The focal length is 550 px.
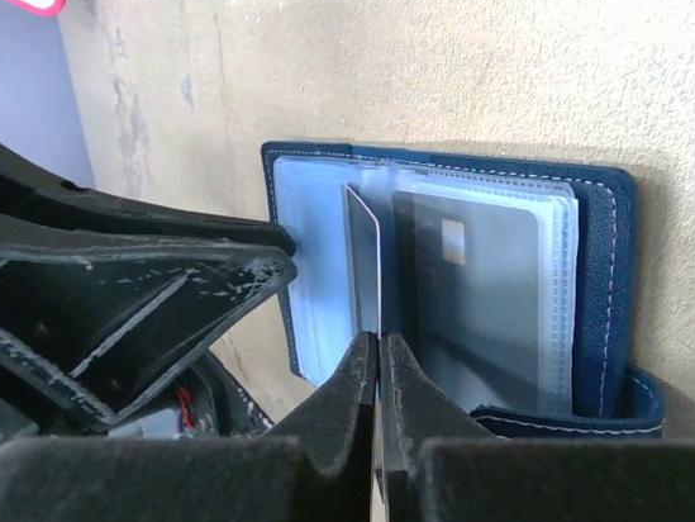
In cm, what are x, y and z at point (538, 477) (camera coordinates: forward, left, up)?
(3.1, -1.1, -1.3)

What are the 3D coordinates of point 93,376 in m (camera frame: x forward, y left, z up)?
(0.186, 0.084, -0.039)

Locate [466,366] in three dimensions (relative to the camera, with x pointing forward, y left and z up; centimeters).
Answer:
(14.7, -3.2, -2.9)

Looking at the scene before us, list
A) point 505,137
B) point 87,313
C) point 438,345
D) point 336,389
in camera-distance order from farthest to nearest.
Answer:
point 87,313
point 438,345
point 505,137
point 336,389

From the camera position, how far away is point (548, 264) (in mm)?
116

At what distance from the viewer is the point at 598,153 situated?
0.110 metres

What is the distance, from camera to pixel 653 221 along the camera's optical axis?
103 mm

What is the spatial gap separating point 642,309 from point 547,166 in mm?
36

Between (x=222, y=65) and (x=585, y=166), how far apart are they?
19.1 centimetres

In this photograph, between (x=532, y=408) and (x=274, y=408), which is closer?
(x=532, y=408)

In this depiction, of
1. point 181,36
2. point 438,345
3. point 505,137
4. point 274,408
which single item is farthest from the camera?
point 274,408

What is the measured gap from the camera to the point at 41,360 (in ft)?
0.570

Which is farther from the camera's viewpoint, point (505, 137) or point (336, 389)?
point (505, 137)

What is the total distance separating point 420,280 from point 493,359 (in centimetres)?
3.1

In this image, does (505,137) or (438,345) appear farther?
(438,345)

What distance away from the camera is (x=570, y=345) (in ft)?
0.382

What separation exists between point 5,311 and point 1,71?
512 mm

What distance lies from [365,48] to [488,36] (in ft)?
0.161

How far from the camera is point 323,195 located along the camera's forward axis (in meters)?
0.192

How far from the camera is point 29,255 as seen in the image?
164 mm

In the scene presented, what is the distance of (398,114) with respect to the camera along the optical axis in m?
0.161

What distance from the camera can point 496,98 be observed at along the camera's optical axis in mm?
129

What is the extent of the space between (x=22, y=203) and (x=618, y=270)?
0.186m
